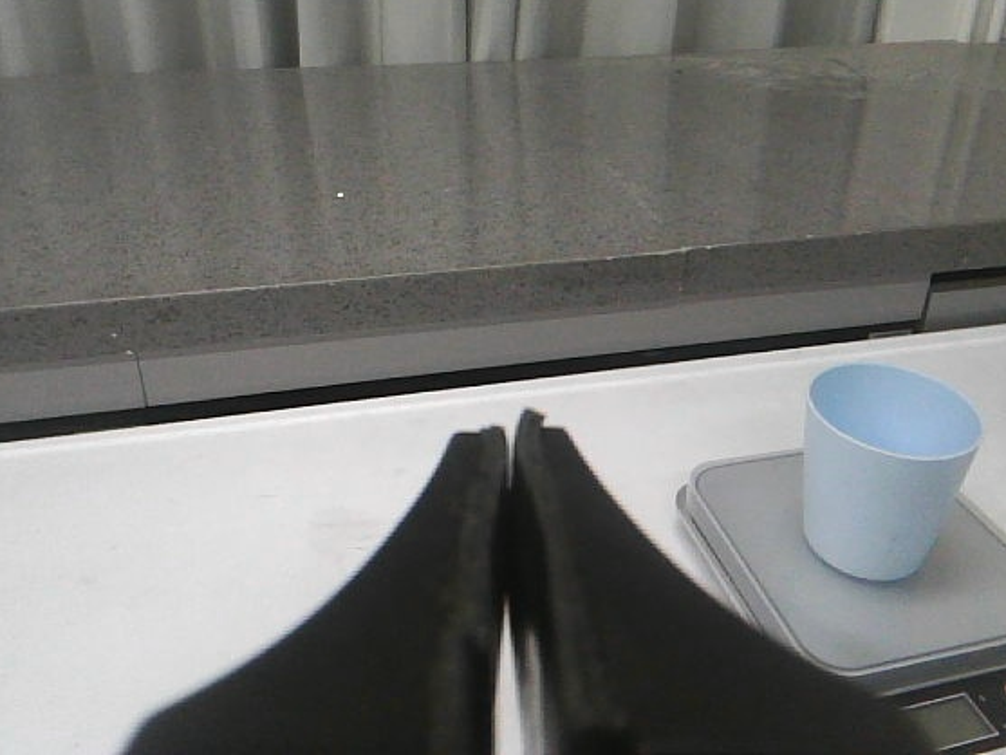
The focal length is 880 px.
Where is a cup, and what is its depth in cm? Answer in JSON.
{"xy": [893, 434], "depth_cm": 42.9}
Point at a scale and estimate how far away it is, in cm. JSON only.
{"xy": [968, 645], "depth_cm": 38.9}
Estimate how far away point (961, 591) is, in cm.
41.6
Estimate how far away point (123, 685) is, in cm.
41.5
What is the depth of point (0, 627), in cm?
44.4
